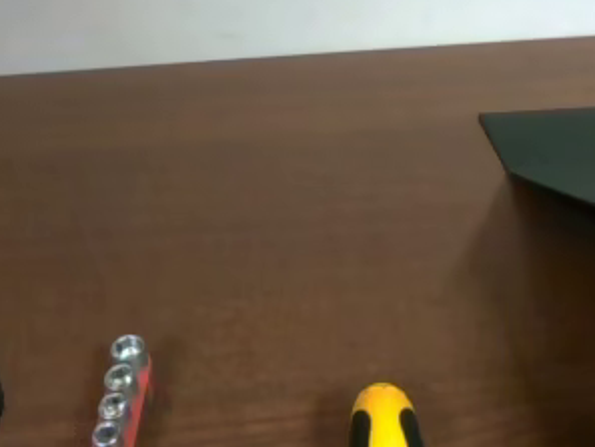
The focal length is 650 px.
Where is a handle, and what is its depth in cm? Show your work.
Location: (385, 445)
Opposite edges: (351, 438), (421, 438)
Apparent size = 421 - 351 = 70 px
Actual size: about 2.6 cm
Depth = focal length * actual size / apparent size = 650 * 2.6 / 70 = 24.1 cm
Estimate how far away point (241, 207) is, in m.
0.412
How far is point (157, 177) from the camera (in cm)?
44.5
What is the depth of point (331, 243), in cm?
37.9
